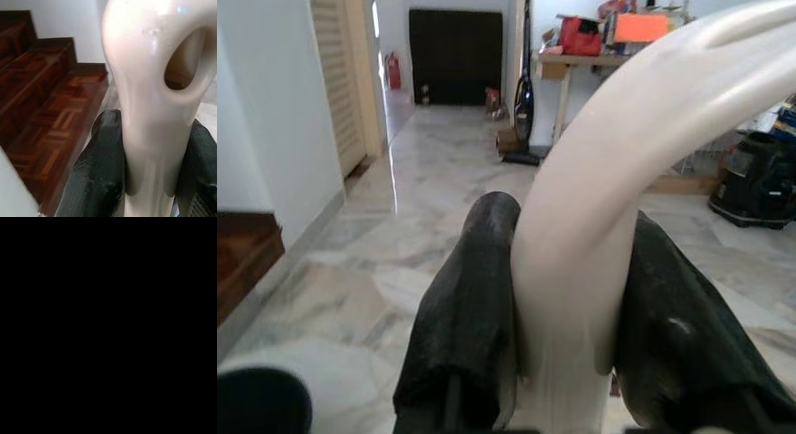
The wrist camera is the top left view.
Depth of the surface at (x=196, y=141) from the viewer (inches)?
Roughly 2.7 inches from the viewpoint.

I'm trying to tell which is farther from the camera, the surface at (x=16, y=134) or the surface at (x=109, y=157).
I'd go with the surface at (x=16, y=134).

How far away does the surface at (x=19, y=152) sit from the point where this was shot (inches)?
Maybe 34.7 inches.

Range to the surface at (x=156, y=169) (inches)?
It's about 2.5 inches away.

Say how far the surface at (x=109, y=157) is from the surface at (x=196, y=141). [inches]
Straight line: 1.2 inches.

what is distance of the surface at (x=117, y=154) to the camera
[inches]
2.6 inches, roughly.

